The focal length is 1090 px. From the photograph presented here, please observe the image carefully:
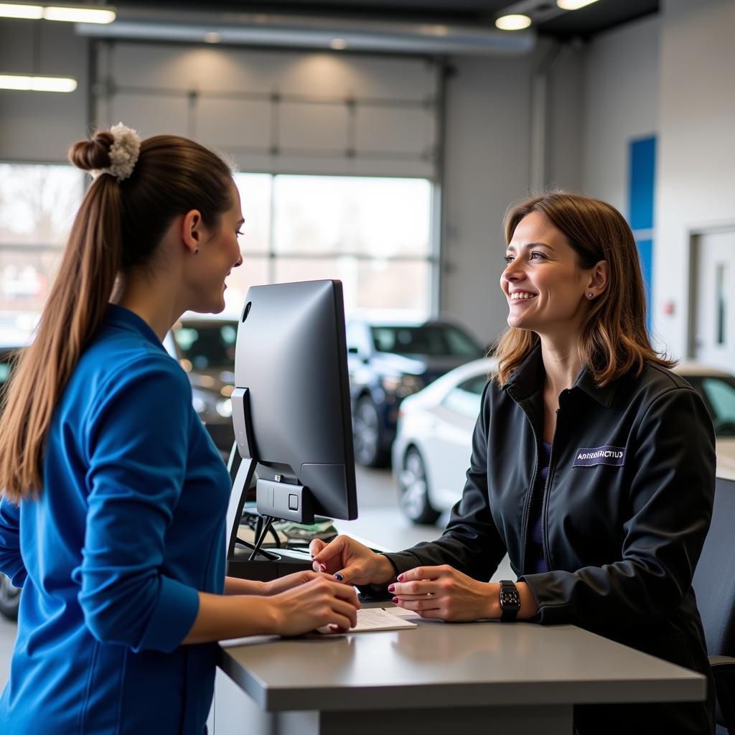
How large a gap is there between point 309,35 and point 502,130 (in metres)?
3.65

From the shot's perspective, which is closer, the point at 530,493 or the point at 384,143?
the point at 530,493

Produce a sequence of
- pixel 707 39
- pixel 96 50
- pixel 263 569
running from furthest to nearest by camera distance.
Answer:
pixel 96 50 > pixel 707 39 > pixel 263 569

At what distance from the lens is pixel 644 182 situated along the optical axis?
45.5ft

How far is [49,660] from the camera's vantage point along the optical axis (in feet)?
5.14

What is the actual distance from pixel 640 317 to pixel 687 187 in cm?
955

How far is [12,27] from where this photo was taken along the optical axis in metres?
13.8

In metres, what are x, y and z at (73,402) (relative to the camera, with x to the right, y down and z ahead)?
(-0.41, 0.05, 1.53)

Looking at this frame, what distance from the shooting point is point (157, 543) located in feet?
4.80

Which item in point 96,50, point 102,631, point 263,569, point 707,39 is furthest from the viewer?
point 96,50

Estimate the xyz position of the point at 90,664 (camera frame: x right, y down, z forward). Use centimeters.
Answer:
(-39, 42, 153)

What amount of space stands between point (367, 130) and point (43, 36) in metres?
4.37

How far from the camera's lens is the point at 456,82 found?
1518 centimetres

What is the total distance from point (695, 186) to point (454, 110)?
485cm

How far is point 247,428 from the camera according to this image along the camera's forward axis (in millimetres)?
2344

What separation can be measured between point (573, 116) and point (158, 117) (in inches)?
232

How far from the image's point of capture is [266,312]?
89.0 inches

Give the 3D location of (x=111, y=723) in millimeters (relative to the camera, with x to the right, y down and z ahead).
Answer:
(-357, 498, 1520)

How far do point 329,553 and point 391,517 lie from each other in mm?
5738

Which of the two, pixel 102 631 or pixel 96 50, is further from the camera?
pixel 96 50

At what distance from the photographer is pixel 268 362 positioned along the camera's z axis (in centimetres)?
222

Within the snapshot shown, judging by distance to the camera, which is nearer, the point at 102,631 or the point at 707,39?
the point at 102,631

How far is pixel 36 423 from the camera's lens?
5.12ft
